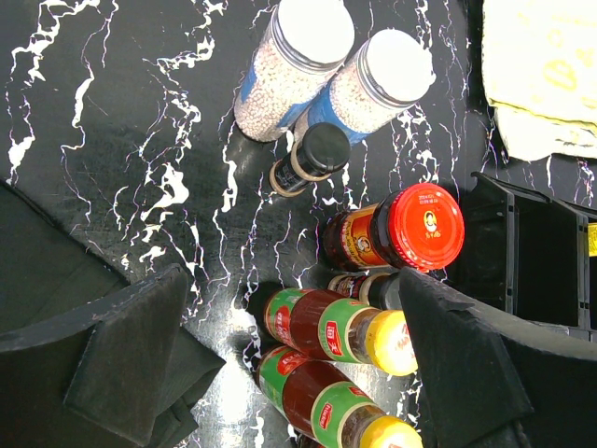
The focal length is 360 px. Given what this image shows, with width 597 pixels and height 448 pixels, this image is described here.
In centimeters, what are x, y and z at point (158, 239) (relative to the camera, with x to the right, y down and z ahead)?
(-12.9, 1.1, 33.0)

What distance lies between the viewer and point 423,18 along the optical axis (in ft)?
1.593

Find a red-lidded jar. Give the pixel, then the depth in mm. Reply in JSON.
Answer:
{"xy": [424, 227], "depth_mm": 271}

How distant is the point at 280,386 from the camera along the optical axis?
0.280 m

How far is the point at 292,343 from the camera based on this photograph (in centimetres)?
28.5

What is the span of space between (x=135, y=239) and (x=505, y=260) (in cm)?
36.5

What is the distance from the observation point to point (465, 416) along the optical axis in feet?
0.303

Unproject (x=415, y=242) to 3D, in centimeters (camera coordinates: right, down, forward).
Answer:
(8.5, 1.1, 26.6)

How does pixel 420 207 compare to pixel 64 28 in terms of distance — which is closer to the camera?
pixel 420 207

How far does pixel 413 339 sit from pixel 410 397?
318 millimetres

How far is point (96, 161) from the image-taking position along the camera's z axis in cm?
32.0

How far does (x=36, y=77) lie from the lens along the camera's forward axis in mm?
311

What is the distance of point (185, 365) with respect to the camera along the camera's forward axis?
292 mm

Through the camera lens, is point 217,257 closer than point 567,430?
No

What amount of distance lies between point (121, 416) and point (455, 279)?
0.426m

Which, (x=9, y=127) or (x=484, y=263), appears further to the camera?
(x=484, y=263)

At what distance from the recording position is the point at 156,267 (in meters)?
0.326

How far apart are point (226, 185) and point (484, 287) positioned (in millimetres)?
299
